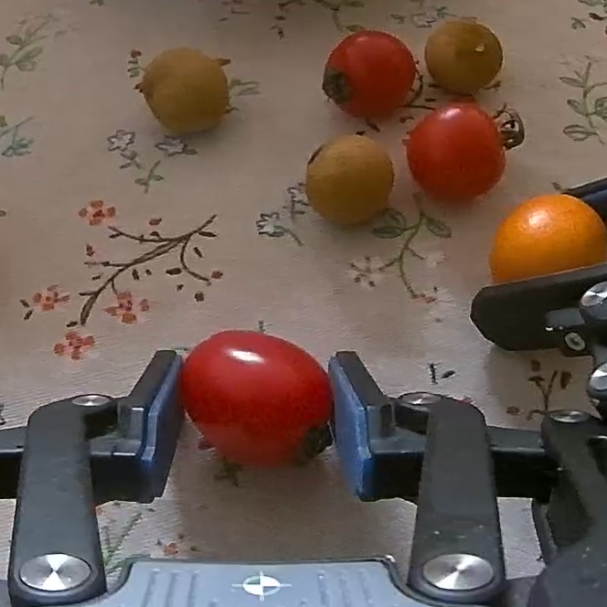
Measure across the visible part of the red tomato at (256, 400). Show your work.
Actual span ≈ 2.9 cm
Edges: (256, 332), (256, 467)
Apparent span = 467 - 332 = 135 px
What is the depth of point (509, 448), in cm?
9.5
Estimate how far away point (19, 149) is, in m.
0.23
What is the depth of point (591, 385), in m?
0.10
